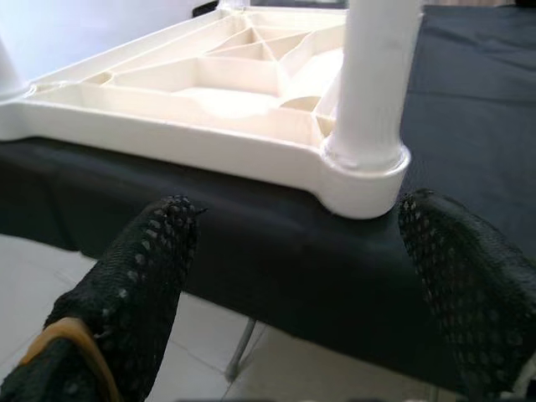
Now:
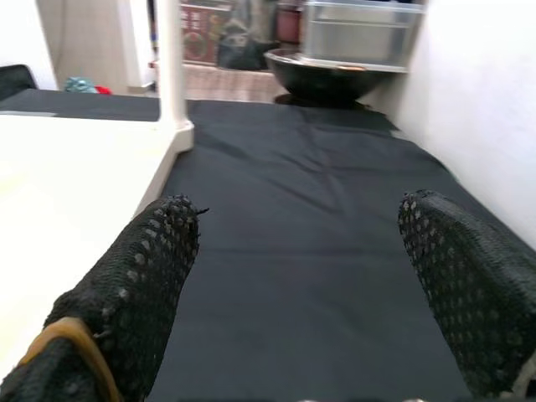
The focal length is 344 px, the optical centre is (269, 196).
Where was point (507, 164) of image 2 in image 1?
out of view
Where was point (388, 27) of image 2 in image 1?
out of view
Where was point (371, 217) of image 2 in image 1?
out of view
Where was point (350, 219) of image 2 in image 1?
out of view
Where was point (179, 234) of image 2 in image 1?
on the gripper
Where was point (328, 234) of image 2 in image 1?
out of view
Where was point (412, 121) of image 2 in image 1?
out of view
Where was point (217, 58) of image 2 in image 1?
out of view
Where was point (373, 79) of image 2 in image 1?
out of view
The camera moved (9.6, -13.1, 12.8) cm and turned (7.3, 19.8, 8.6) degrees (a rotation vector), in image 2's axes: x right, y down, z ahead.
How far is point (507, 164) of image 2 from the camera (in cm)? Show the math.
In image 1: out of view, so can't triangulate
Estimated depth: about 45.7 cm
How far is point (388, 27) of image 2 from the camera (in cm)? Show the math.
In image 1: out of view, so can't triangulate
Estimated depth: about 78.9 cm
